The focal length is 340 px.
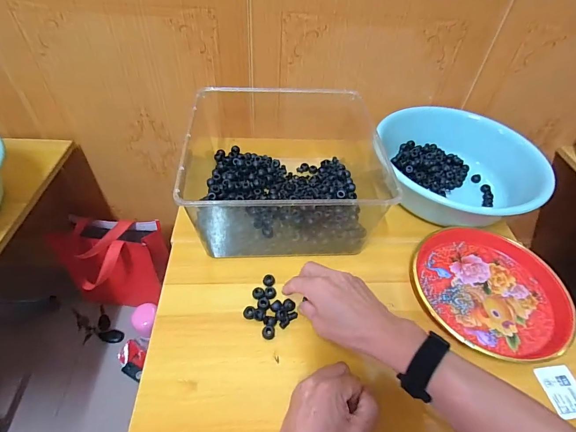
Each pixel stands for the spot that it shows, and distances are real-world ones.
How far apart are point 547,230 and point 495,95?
1.680ft

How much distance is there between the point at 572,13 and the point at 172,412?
829mm

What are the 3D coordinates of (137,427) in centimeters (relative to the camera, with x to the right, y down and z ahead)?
(-16.5, 23.2, 37.4)

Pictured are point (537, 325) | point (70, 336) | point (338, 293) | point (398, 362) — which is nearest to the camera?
point (398, 362)

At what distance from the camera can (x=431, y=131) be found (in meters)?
0.699

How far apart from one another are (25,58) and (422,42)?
2.249ft

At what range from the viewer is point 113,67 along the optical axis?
2.020ft

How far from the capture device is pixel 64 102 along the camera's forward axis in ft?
2.147

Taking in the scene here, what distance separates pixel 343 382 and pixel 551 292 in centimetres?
37.3

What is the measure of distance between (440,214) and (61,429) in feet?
3.135

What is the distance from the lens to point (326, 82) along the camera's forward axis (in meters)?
0.655

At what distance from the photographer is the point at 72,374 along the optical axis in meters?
0.864

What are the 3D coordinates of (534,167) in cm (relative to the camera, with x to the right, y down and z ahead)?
(42.4, -8.3, 58.5)

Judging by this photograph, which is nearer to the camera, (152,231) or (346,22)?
(346,22)

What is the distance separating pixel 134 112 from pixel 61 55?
14.4cm

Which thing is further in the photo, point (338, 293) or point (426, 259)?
point (426, 259)

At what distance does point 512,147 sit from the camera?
2.018 ft

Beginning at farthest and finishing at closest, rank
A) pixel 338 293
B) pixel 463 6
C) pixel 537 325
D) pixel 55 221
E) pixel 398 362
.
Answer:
pixel 55 221 > pixel 463 6 > pixel 537 325 > pixel 338 293 > pixel 398 362

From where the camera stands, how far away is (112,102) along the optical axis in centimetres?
66.5

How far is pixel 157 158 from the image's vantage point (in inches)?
30.42

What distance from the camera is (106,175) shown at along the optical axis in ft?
2.605

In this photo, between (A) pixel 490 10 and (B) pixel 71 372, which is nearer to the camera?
(A) pixel 490 10

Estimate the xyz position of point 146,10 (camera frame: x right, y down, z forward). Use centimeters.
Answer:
(-22.6, -32.7, 54.3)
